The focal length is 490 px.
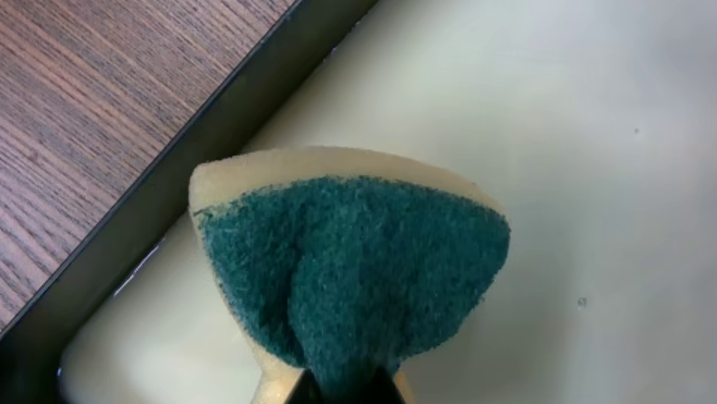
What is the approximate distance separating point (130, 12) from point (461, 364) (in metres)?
0.146

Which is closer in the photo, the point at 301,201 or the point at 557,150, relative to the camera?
the point at 301,201

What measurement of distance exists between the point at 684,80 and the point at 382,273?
0.118m

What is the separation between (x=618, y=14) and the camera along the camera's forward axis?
14.1cm

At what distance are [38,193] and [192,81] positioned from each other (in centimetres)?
5.9

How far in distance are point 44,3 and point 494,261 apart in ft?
0.467

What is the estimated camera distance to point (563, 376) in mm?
155

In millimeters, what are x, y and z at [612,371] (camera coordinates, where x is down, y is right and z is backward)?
(55, 82, -155)

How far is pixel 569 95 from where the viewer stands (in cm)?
14.3

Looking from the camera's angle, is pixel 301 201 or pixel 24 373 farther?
pixel 24 373

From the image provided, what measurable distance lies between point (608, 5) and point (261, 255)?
0.123 m

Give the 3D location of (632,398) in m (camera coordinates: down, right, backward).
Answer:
(0.064, 0.089, -0.157)

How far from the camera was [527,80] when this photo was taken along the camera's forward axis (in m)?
0.142

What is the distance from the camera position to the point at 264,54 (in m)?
0.103

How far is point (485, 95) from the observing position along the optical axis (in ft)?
0.468

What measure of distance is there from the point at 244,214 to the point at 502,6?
0.101 metres

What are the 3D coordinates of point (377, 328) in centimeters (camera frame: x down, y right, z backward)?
(2.2, 0.3, -8.5)

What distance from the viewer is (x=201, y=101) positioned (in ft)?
0.470

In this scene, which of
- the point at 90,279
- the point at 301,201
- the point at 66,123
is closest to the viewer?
the point at 301,201

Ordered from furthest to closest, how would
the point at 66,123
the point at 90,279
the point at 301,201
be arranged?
1. the point at 66,123
2. the point at 90,279
3. the point at 301,201

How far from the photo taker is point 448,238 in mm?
90

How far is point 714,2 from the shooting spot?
141 mm
